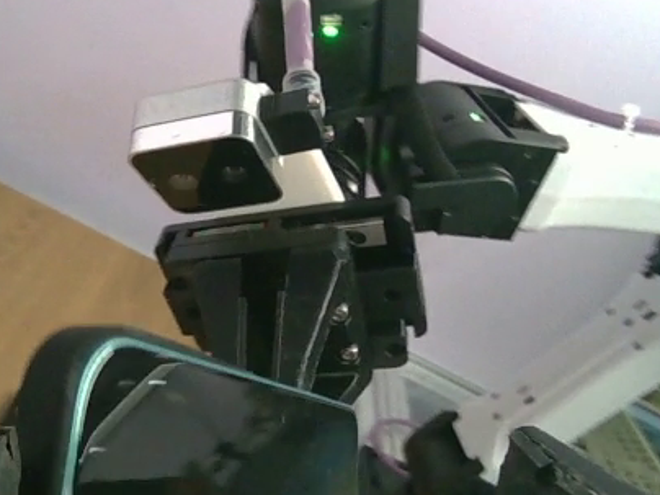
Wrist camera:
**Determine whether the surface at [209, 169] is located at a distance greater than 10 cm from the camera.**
Yes.

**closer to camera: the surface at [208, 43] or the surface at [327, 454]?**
The surface at [327, 454].

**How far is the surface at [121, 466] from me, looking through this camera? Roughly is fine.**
11 cm.

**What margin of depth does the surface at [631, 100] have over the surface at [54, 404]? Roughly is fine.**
62 cm.

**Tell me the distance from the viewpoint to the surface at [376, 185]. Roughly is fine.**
34 cm.

